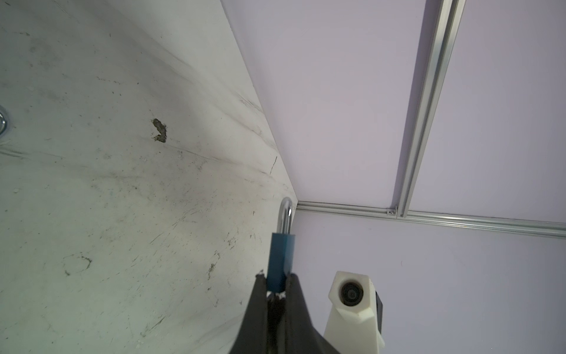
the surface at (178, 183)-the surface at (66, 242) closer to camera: the surface at (66, 242)
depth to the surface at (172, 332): 311 millimetres
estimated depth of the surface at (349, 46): 402 millimetres
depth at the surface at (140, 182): 262 millimetres
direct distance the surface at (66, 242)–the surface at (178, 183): 137 millimetres
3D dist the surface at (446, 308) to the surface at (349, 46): 693 millimetres
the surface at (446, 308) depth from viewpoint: 556 millimetres
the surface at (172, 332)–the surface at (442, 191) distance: 742 millimetres
